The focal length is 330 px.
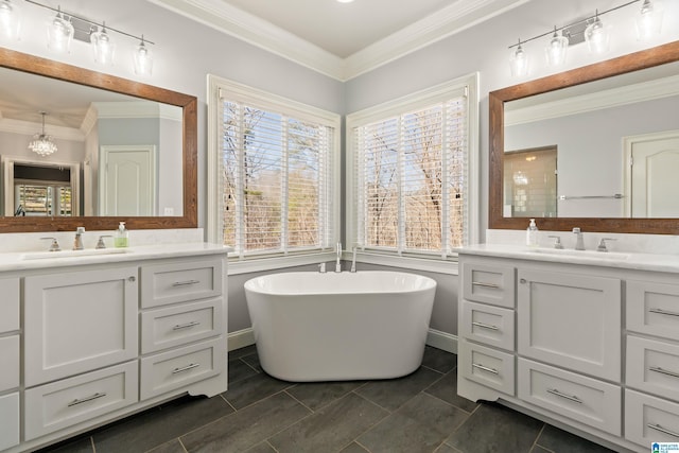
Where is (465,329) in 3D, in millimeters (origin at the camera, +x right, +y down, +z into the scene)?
(766, 627, 2002)

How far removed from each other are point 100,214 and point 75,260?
2.12 feet

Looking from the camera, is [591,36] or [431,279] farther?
[431,279]

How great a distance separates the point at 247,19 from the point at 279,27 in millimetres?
283

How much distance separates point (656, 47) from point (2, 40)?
3.54 meters

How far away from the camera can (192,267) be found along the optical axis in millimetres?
1921

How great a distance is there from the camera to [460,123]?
262 centimetres

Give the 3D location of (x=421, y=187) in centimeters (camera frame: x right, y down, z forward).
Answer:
(73, -35, 292)

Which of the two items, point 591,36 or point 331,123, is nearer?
point 591,36

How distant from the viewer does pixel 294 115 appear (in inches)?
123

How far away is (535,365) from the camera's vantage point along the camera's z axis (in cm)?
172

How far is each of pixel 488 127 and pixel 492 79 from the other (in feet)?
1.15

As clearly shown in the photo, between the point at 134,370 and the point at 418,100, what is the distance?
2800 mm

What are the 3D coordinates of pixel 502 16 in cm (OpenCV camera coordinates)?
(117, -151, 236)

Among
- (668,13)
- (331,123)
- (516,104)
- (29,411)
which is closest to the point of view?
(29,411)

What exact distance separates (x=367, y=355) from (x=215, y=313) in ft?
3.33

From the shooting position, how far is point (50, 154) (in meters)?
1.93

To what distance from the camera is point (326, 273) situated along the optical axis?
2.93m

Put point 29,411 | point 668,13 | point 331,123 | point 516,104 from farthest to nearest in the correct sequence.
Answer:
point 331,123 → point 516,104 → point 668,13 → point 29,411

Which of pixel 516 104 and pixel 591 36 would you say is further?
pixel 516 104

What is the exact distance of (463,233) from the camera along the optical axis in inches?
103

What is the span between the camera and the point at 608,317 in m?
1.50

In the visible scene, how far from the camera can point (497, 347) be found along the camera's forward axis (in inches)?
73.4
